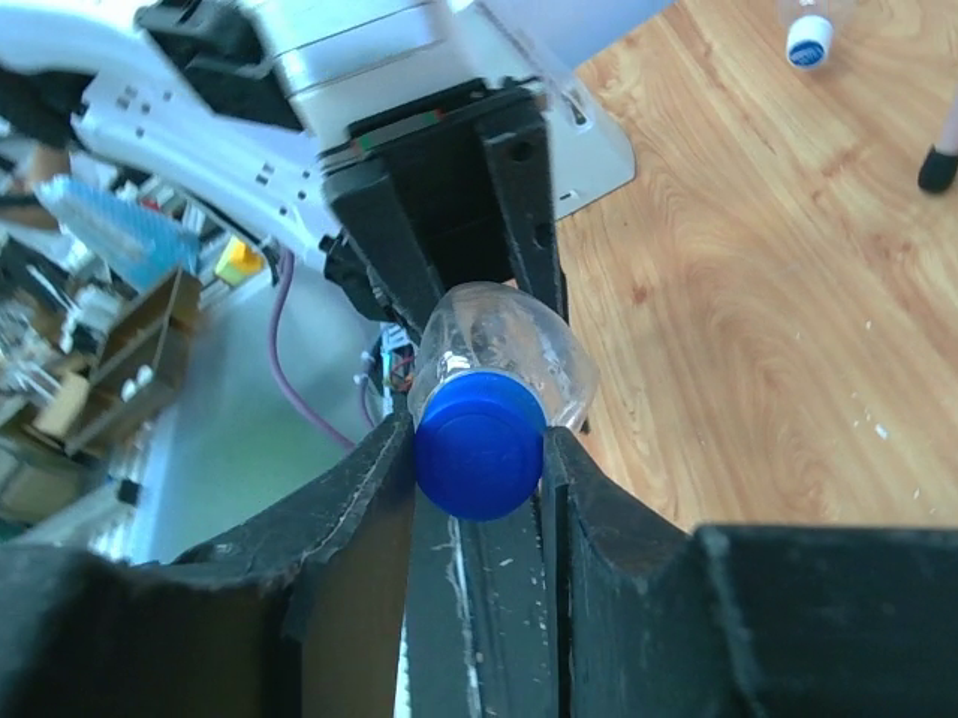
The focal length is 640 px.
How far is it from the fingertips to the bottle at (473, 462)?
1.3 centimetres
teleop check: sideways distance from claw to the cap at (482, 425)?
Right by 0.1 centimetres
